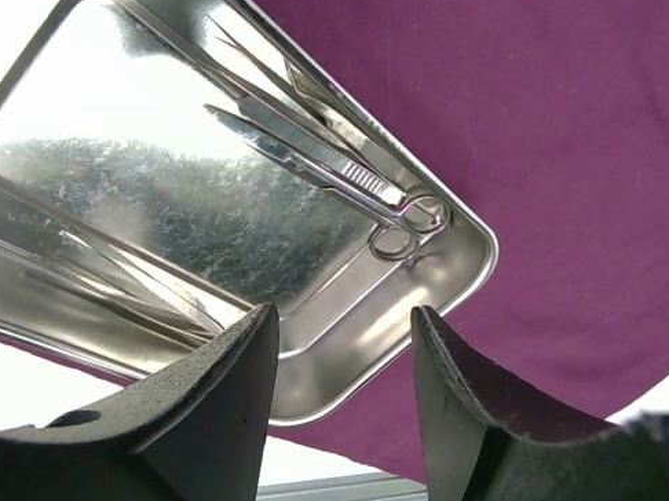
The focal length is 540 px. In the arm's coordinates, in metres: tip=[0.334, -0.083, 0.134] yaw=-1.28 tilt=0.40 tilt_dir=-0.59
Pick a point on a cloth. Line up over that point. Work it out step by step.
Cloth: pixel (595, 75)
Going straight down, the gripper lands at: (276, 143)
Gap right in the picture ≈ 0.160 m
Gap up in the picture ≈ 0.016 m
Picture right, in the arm's axes = (cos(yaw), sin(yaw)) = (cos(-1.28), sin(-1.28)) = (0.287, -0.958)
Picture up, in the arm's axes = (-sin(yaw), cos(yaw)) = (0.958, 0.287)
Move = gap right * picture right + gap up * picture up = 0.160 * (0.287, -0.958) + 0.016 * (0.958, 0.287) = (0.061, -0.149) m
Goal = tip + move = (0.334, -0.083) + (0.061, -0.149) = (0.395, -0.232) m
Distance to move = sqrt(0.061^2 + (-0.149)^2) = 0.161 m
Already lined up (within 0.02 m)? 0.161 >= 0.02, so no
